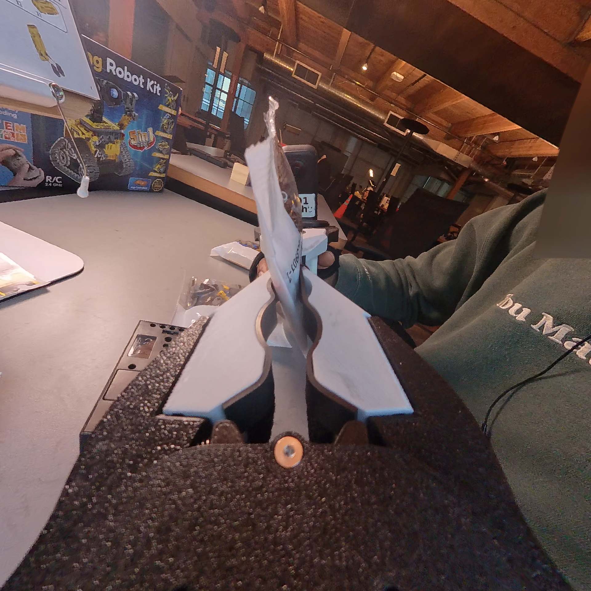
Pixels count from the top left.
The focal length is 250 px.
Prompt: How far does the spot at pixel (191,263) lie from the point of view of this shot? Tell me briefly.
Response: The depth of the spot at pixel (191,263) is 39.1 cm.

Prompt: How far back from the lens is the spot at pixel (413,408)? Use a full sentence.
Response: The camera sees the spot at pixel (413,408) at a depth of 6.5 cm.

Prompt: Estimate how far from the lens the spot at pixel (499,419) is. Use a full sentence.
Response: Seen from the camera, the spot at pixel (499,419) lies at a depth of 20.5 cm.

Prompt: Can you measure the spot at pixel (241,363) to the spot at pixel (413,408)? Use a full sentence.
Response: A straight line from the spot at pixel (241,363) to the spot at pixel (413,408) would be 5.0 cm long.

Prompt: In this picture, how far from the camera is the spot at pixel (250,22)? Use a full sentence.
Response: Seen from the camera, the spot at pixel (250,22) lies at a depth of 469.3 cm.

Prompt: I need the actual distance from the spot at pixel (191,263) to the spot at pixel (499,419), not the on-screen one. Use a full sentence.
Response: A string stretched from the spot at pixel (191,263) to the spot at pixel (499,419) would measure 41.0 cm.

